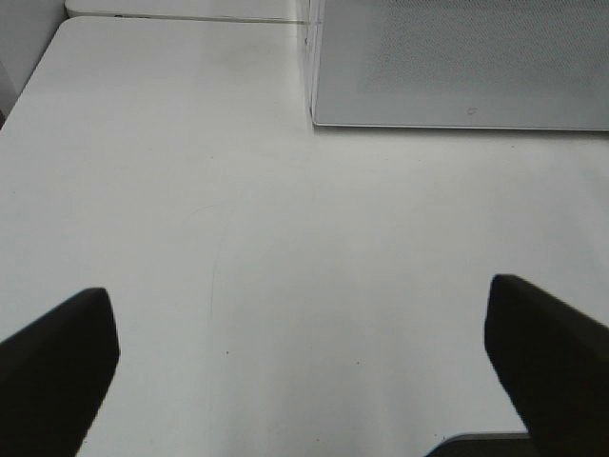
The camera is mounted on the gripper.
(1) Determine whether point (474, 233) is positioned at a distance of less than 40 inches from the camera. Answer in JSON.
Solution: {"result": true}
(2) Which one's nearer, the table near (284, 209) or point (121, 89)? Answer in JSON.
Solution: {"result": "table near (284, 209)"}
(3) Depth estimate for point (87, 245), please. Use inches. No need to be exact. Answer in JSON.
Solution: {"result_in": 17}
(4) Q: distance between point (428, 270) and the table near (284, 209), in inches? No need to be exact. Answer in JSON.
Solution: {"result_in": 6}
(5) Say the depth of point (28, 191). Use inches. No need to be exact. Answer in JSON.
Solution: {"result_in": 18}
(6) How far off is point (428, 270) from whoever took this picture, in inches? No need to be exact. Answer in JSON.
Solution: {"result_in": 17}
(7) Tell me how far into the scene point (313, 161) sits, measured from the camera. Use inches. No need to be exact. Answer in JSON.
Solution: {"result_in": 20}
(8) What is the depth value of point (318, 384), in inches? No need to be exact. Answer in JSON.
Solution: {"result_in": 14}
